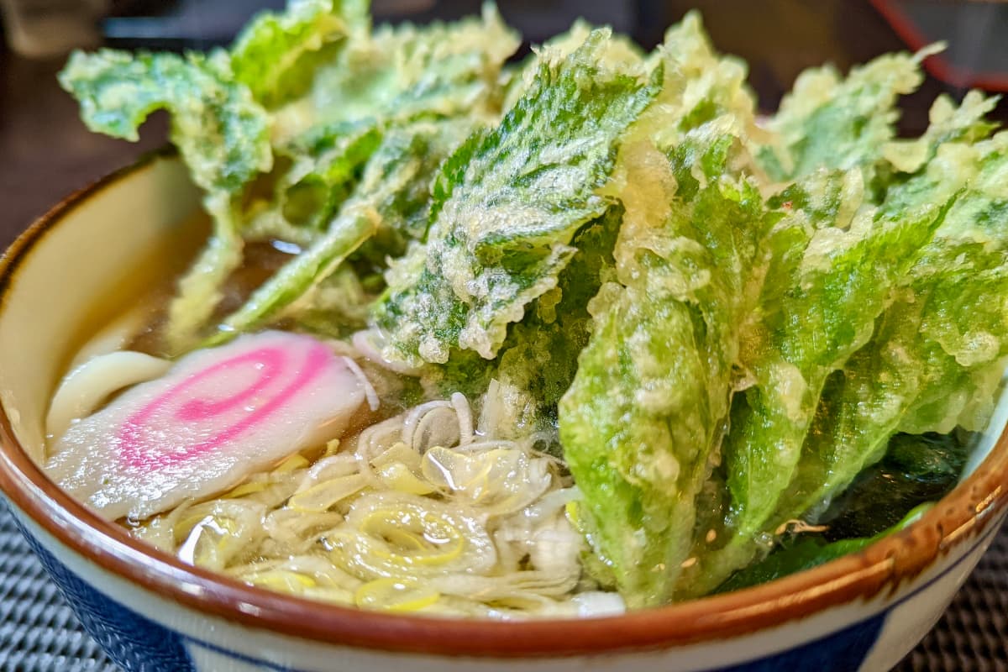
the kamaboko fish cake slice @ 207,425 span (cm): 5.2
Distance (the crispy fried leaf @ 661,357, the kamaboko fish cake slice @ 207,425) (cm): 7.6
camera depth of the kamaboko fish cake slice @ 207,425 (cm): 19.5
